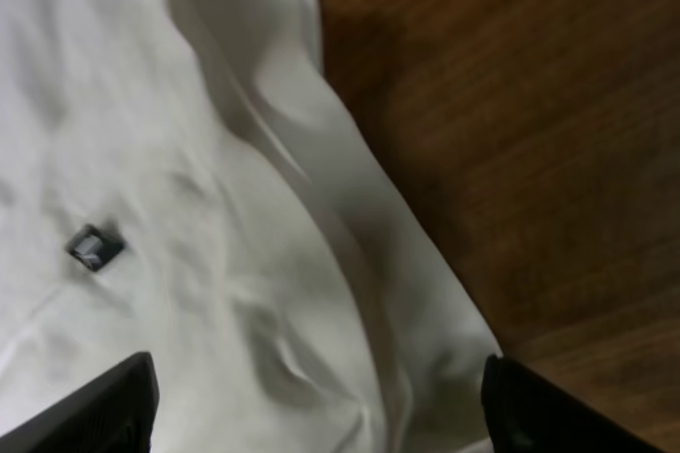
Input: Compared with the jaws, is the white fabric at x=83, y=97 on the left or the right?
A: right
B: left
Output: B
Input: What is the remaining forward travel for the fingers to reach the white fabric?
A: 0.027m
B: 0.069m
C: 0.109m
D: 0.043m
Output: B
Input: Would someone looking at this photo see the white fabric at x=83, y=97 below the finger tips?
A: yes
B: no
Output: B
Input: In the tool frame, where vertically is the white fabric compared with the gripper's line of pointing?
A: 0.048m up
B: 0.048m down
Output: A
